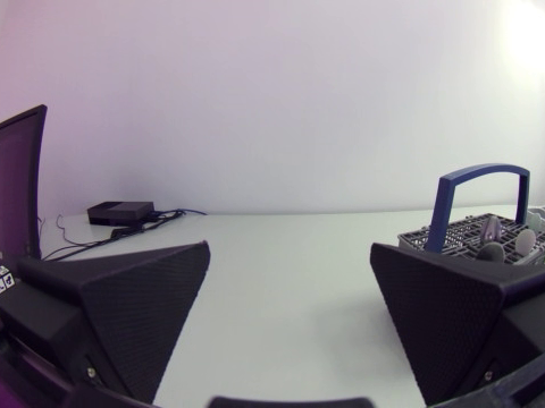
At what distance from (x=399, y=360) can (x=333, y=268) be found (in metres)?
0.25

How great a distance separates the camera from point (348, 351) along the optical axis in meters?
0.27

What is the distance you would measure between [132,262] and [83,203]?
1181mm

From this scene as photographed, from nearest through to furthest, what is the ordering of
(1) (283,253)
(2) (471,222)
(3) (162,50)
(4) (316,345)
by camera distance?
(4) (316,345), (2) (471,222), (1) (283,253), (3) (162,50)

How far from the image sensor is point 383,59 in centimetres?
64.1

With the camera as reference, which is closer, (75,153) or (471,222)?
(471,222)

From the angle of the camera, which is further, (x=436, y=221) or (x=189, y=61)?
(x=189, y=61)

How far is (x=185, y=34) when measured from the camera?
68.4 centimetres

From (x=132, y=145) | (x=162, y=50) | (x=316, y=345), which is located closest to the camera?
(x=316, y=345)

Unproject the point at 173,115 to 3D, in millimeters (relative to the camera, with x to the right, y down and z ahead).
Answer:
(-334, -289, 772)

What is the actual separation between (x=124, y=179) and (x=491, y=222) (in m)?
1.05

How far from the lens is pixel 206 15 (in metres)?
0.66

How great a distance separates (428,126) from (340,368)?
74.9 cm

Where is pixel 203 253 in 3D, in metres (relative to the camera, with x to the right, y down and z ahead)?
(-0.028, 0.020, 0.102)

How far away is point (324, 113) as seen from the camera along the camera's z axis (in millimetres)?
718

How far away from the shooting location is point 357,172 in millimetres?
758

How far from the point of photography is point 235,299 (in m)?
0.39

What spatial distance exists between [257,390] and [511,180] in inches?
43.09

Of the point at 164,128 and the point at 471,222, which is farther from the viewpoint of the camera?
the point at 164,128

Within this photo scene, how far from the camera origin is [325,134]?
0.74m

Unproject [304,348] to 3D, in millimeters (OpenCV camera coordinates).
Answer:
(37, 180, 281)

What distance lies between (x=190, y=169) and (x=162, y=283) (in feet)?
2.61

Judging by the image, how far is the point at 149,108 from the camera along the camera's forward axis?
2.537ft
